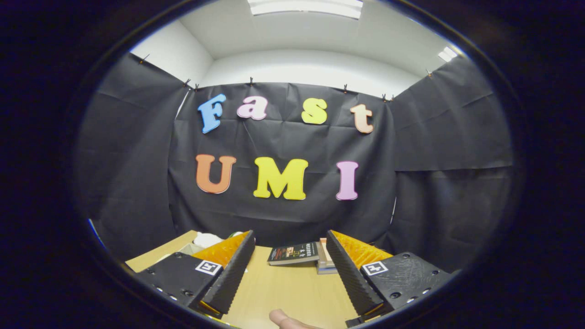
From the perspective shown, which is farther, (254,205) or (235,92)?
(235,92)

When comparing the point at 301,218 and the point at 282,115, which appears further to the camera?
the point at 282,115

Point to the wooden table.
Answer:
[288, 288]

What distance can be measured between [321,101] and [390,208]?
1.149 m

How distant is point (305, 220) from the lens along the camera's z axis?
93.7 cm

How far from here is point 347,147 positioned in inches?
40.96

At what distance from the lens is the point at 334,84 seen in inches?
45.39

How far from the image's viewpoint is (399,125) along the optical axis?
3.288 ft

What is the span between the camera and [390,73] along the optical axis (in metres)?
1.214

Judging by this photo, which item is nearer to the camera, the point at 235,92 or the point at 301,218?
the point at 301,218

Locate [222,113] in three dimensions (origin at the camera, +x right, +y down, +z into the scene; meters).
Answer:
(-0.613, -0.510, 1.035)

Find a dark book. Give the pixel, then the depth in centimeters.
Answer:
(294,253), 63.2 centimeters

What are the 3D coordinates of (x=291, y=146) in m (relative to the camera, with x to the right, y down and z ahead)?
(-0.038, -0.166, 1.019)

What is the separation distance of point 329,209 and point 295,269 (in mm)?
525

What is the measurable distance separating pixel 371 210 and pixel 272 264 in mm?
811

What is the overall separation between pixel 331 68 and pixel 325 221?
1.676 meters

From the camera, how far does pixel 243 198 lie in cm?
95.4

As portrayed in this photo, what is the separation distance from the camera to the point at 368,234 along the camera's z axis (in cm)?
93.9

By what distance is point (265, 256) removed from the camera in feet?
2.225
